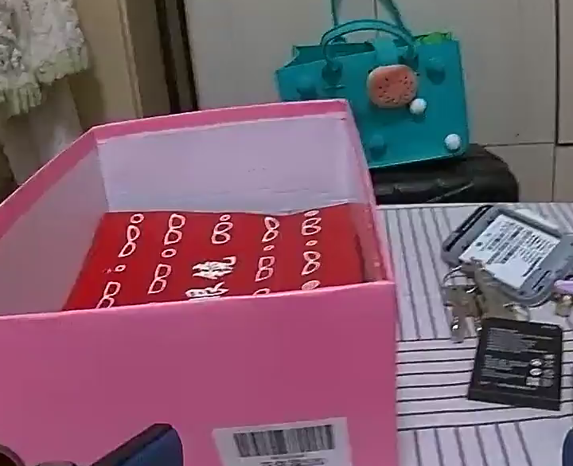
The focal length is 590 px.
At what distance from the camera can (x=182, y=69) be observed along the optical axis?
46.61 inches

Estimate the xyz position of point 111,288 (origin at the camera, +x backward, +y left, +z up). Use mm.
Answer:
(-407, 124, -37)

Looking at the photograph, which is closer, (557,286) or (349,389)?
(349,389)

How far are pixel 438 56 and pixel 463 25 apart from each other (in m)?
0.196

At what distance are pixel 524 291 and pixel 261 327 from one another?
0.234 metres

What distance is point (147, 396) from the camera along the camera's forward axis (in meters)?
0.201

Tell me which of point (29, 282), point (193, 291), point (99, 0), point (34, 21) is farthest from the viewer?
point (99, 0)

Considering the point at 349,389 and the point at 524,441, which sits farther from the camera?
the point at 524,441

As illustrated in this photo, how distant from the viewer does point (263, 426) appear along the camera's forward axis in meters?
0.207

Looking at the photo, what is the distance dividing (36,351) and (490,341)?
0.236 m

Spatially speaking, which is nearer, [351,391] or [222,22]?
[351,391]

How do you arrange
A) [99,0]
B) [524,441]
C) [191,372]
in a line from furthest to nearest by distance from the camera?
[99,0] > [524,441] > [191,372]

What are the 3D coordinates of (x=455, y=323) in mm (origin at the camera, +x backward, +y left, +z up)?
(-350, -103, -55)

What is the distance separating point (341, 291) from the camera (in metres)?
0.182

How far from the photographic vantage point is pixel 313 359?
19.4 cm

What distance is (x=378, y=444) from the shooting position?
0.696 feet

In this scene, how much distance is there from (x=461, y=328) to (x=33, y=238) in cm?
27.0

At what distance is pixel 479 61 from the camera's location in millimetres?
1088

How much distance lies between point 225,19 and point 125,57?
0.281m

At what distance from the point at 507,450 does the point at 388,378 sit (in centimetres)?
9.6

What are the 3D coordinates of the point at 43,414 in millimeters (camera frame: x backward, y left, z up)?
(-205, 94, -66)

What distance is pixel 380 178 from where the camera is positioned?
99.8 centimetres

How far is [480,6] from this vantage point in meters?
1.045
